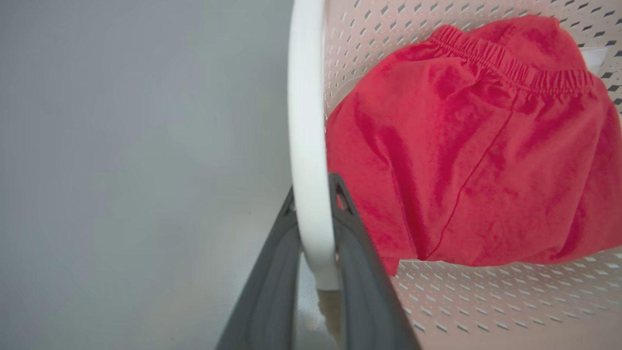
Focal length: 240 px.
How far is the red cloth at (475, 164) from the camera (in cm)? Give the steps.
Physical size ≈ 16.5 cm
Endpoints: (460, 30), (488, 265)
Size in the image = √((488 − 460)² + (265 − 30)²) = 237 px
Distance = focal length × physical size / size in the image = 240 × 16.5 / 237 = 16.7 cm
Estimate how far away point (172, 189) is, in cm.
34.5
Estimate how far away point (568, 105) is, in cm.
14.8
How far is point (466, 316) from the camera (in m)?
0.138
